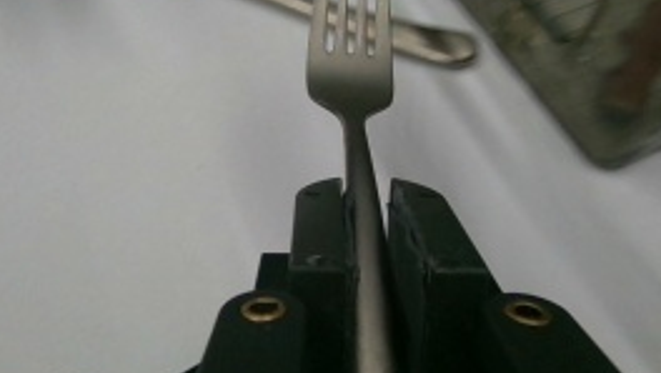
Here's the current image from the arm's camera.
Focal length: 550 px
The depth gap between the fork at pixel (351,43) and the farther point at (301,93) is 68 millimetres.
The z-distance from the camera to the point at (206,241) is 188 millimetres.
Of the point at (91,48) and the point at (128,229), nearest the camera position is the point at (128,229).
